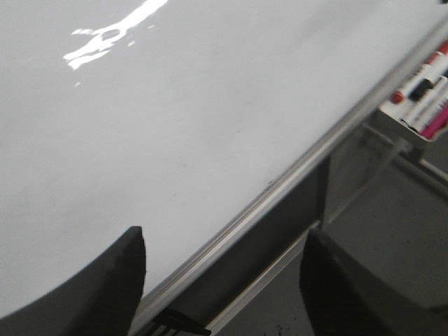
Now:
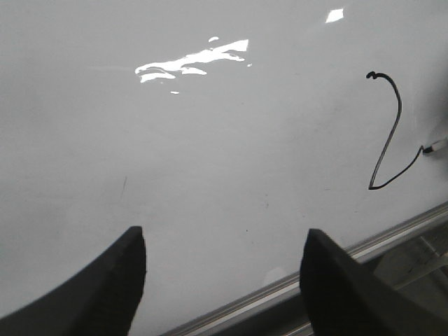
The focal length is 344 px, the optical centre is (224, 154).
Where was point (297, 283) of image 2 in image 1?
[240, 225]
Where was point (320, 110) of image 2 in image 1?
[201, 57]
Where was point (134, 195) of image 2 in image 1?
[38, 206]
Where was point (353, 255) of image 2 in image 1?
[285, 182]
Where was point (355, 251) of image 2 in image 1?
[285, 177]
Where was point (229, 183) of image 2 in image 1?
[136, 159]
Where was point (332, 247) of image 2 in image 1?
on the gripper
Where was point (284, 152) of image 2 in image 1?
[181, 111]
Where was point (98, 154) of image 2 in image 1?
out of view
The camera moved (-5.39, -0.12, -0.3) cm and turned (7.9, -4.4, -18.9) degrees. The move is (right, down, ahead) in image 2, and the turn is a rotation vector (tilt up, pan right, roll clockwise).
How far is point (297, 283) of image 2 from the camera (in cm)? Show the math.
Same point in image 1: (240, 225)
Lens distortion: small
Corrected for the turn = (240, 225) rotated by (-7.9, 4.4, 18.9) degrees = (234, 282)
Disparity in x = 234 − 297 = -63 px
Pixels from centre = 234 − 224 = 10 px
Depth = (focal length × move right − pixels from centre × move ahead) / disparity = (344 × (-5.39) − 10 × (-0.3)) / (-63) = (-1854.16 − (-3)) / (-63) = -1851.16 / (-63) = 29.4 cm
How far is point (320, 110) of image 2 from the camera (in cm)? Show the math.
Same point in image 1: (201, 57)
Lens distortion: small
Corrected for the turn = (201, 57) rotated by (-7.9, 4.4, 18.9) degrees = (251, 108)
Disparity in x = 251 − 320 = -69 px
Pixels from centre = 251 − 224 = 27 px
Depth = (focal length × move right − pixels from centre × move ahead) / disparity = (344 × (-5.39) − 27 × (-0.3)) / (-69) = (-1854.16 − (-8.1)) / (-69) = -1846.06 / (-69) = 26.8 cm
